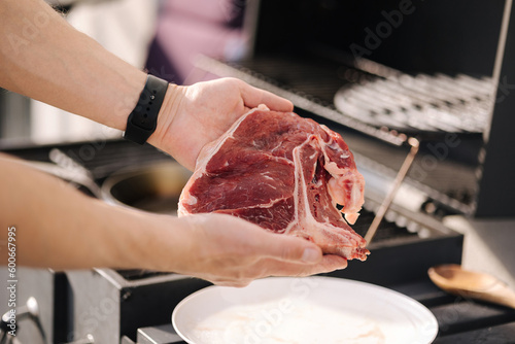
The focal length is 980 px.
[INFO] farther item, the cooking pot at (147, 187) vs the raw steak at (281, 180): the cooking pot
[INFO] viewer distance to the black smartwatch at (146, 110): 112 cm
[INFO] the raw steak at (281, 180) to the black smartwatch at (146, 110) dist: 19 cm
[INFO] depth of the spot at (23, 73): 110 cm
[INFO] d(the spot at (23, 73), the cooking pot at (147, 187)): 35 cm
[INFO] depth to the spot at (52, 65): 110 cm
